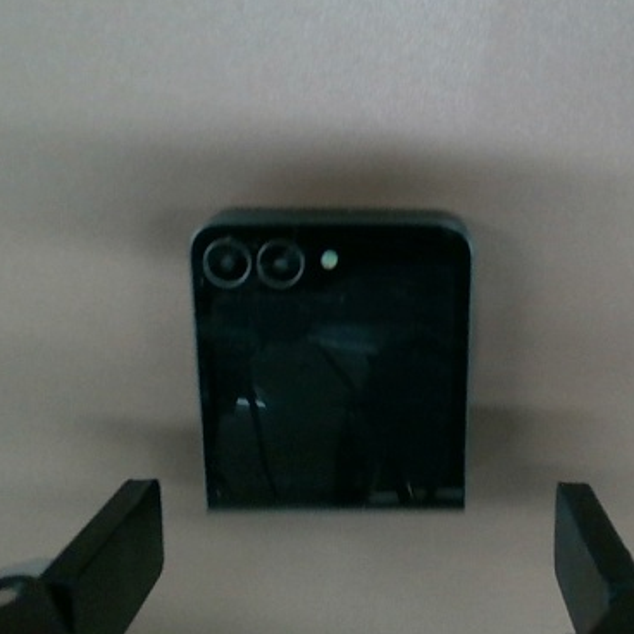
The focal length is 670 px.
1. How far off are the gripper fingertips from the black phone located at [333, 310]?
4.7 cm
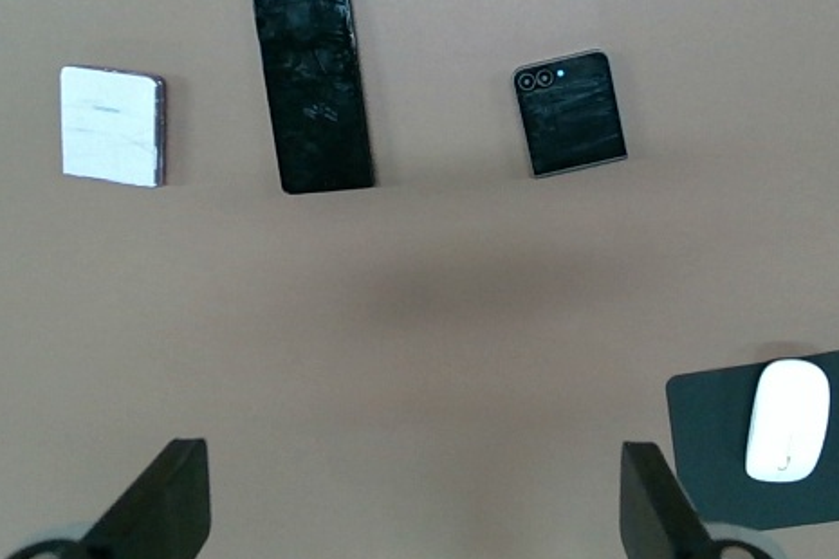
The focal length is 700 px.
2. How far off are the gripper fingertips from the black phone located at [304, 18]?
40.3 cm
